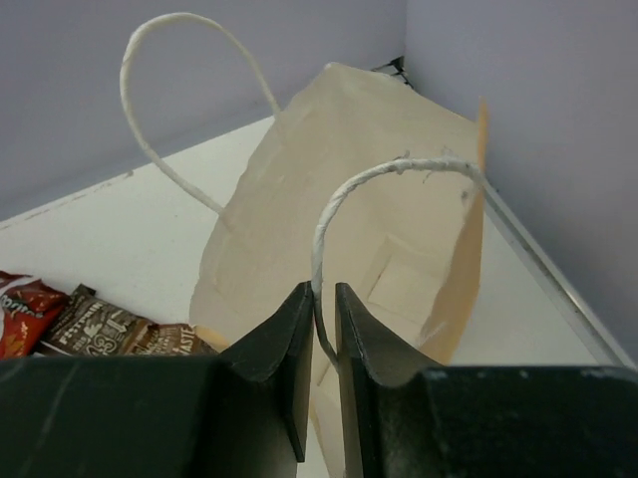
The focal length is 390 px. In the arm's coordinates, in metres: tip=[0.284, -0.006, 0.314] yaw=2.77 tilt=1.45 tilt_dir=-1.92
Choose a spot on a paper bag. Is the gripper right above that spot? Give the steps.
Paper bag: pixel (404, 238)
Where the gripper would land: (375, 419)
Offset right in the image ≈ 0.050 m
Offset up in the image ≈ 0.192 m
Image right, in the arm's axes = (cos(yaw), sin(yaw)) = (cos(2.77), sin(2.77)) = (-0.932, 0.363)
Image up, in the arm's axes = (-sin(yaw), cos(yaw)) = (-0.363, -0.932)
Move = offset right × image right + offset up × image up = 0.050 × (-0.932, 0.363) + 0.192 × (-0.363, -0.932) = (-0.116, -0.161) m
Target = tip + move = (0.284, -0.006) + (-0.116, -0.161) = (0.168, -0.167) m
Distance to move = √((-0.116)² + (-0.161)²) = 0.198 m
Lined up (within 0.02 m)? 0.198 ≥ 0.02, so no
